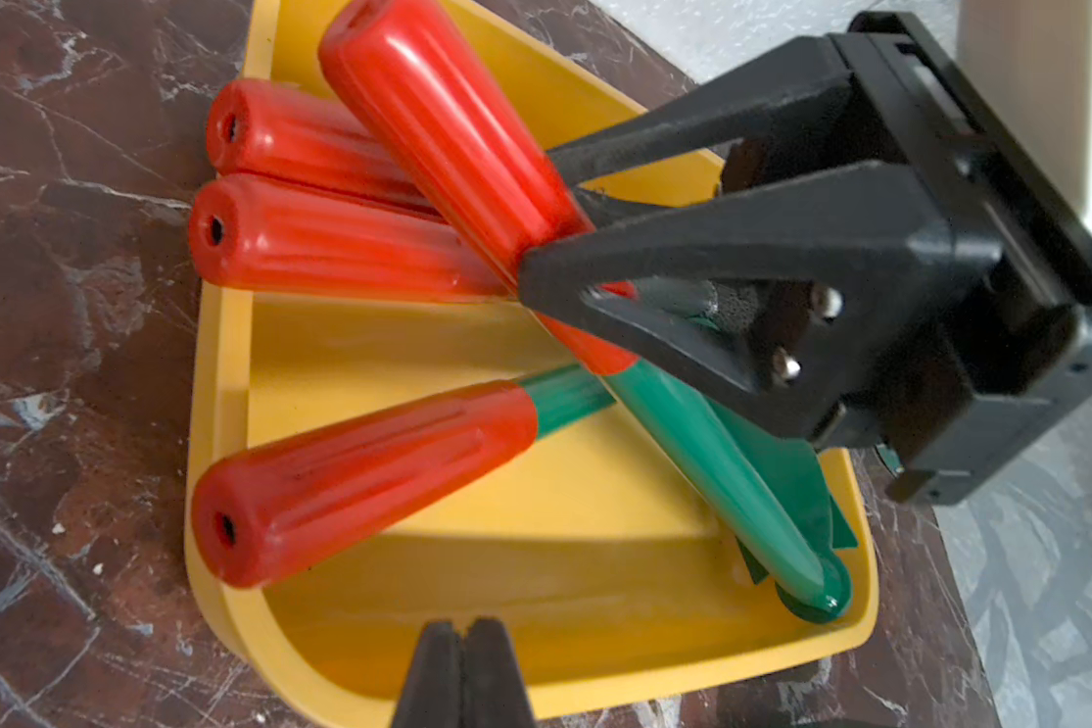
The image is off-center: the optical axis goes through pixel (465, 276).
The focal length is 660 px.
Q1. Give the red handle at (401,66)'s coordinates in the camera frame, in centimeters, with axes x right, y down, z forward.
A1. [-1.2, -3.7, 12.2]

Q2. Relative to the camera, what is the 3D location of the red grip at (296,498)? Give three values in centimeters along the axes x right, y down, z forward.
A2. [-3.4, 4.1, 13.2]

